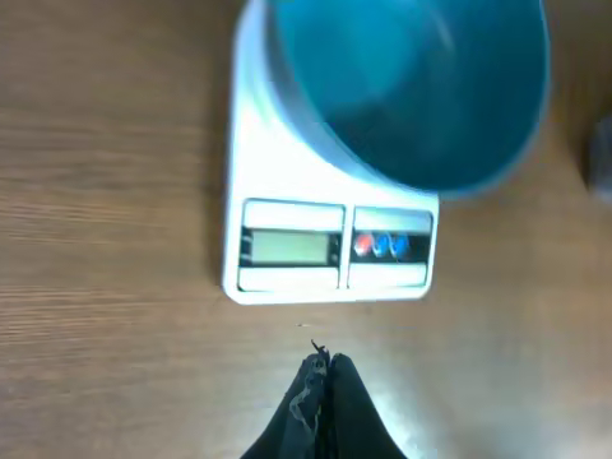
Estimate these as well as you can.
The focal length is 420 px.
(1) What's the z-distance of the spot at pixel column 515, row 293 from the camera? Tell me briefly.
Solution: The spot at pixel column 515, row 293 sits about 36.1 cm away.
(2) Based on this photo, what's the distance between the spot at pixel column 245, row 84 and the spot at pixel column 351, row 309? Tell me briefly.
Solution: 16.4 cm or so.
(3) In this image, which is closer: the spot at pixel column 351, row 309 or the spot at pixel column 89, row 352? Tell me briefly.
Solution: Looks like the spot at pixel column 89, row 352.
